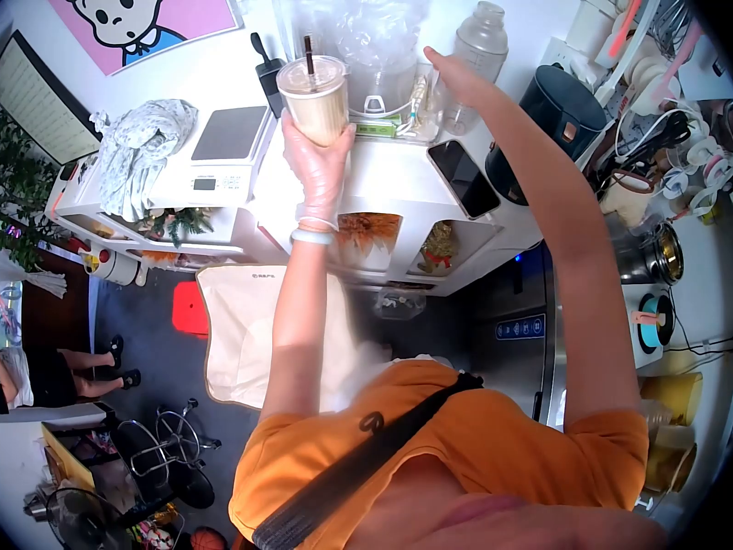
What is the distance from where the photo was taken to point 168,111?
43.9 cm

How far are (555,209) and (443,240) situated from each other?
0.614 metres

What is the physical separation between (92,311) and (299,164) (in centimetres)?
233.1

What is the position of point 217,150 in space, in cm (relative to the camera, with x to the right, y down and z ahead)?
(-28.5, -24.1, 45.1)

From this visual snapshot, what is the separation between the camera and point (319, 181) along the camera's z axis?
0.360m

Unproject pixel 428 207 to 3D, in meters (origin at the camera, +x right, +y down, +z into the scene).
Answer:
(0.118, -0.127, 0.516)

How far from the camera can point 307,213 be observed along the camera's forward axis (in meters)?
0.371

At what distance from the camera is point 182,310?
3.655 ft

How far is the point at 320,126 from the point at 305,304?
24.2 cm

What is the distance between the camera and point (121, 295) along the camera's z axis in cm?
142.0

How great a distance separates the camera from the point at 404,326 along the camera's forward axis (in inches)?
53.83

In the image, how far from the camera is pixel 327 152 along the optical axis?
35.1 cm

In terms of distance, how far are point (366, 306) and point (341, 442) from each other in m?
0.827

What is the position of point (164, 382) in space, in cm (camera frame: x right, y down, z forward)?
(-122.0, 68.4, 131.2)

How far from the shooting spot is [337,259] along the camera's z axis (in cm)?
89.4

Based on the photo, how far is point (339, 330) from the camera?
930 millimetres
